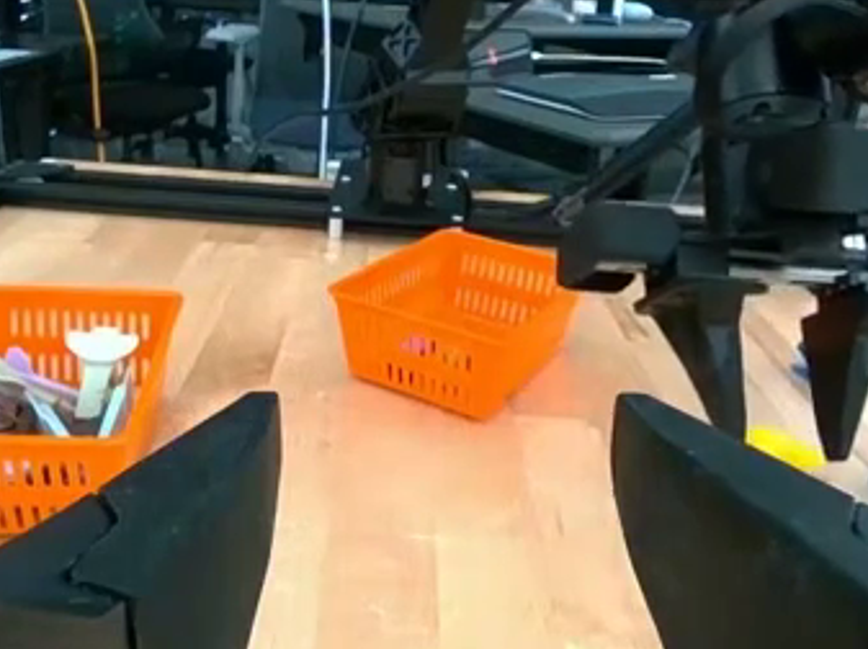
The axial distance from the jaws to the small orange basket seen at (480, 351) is thirty-one centimetres.
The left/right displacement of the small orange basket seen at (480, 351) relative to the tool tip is five centimetres right.
